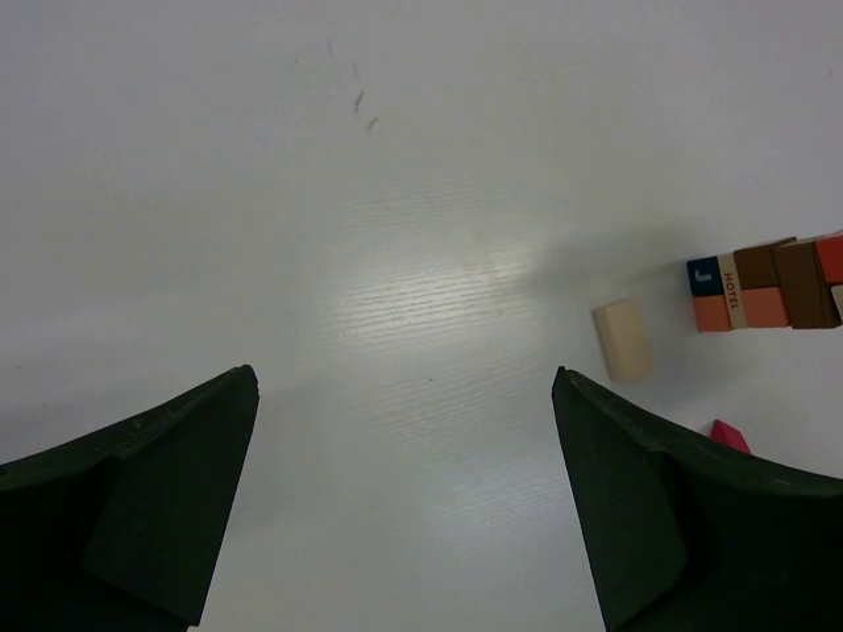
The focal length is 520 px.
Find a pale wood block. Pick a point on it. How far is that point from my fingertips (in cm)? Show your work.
Where the fingertips would meet: pixel (403, 381), depth ≈ 14.9 cm
Pale wood block: pixel (622, 332), depth ≈ 39.2 cm
Ahead = object depth - fingertip depth = 39.2 - 14.9 = 24.3 cm
Right of the fingertips ≈ 15.6 cm
Down from the fingertips ≈ -0.6 cm
Straight-line distance = sqrt(ahead^2 + right^2 + down^2) = sqrt(24.3^2 + 15.6^2 + (-0.6)^2) = 28.9 cm
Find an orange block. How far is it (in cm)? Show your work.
Pixel: (761, 303)
Edge pixels: (763, 289), (767, 327)
Size in the image = sqrt((767 - 763)^2 + (327 - 289)^2) = 38 px
Actual size ≈ 2.9 cm
Distance = focal length * actual size / size in the image = 520 * 2.9 / 38 = 39.7 cm
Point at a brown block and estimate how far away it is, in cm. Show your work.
Pixel: (754, 262)
Edge pixels: (763, 244), (773, 285)
Size in the image = sqrt((773 - 763)^2 + (285 - 244)^2) = 42 px
Actual size ≈ 3.0 cm
Distance = focal length * actual size / size in the image = 520 * 3.0 / 42 = 37.1 cm
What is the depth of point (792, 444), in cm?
45.7
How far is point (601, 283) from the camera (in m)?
0.403
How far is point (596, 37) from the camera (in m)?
0.416
